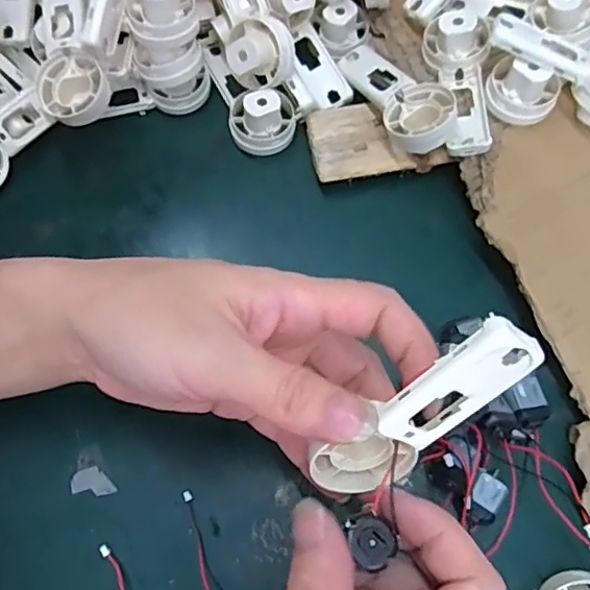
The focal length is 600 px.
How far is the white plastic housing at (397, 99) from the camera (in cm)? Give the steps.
Edges: (361, 45), (438, 148)
Physical span ≈ 7.5 cm
Apparent span = √((438 - 361)² + (148 - 45)²) = 129 px
Distance = focal length · physical span / apparent span = 600 · 7.5 / 129 = 34.9 cm
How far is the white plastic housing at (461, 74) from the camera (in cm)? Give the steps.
Edges: (457, 5), (460, 158)
Physical span ≈ 8.8 cm
Apparent span = √((460 - 457)² + (158 - 5)²) = 153 px
Distance = focal length · physical span / apparent span = 600 · 8.8 / 153 = 34.5 cm
